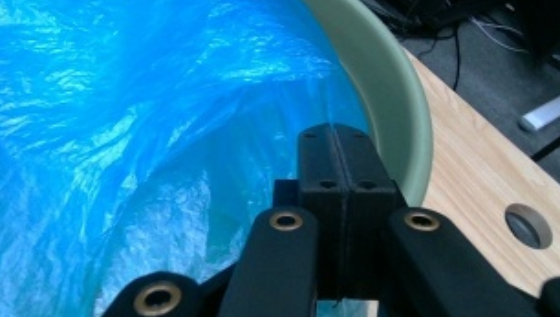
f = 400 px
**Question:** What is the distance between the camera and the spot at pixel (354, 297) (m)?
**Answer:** ~0.081 metres

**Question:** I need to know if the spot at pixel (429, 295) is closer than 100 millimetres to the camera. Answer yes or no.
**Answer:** Yes

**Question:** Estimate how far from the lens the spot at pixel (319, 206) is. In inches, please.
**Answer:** ~3.1 inches

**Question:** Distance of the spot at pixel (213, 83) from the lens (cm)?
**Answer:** ~13.8 centimetres

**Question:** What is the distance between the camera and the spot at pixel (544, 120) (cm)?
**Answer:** ~143.8 centimetres

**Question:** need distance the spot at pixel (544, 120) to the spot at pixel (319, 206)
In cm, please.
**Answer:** ~168.0 centimetres

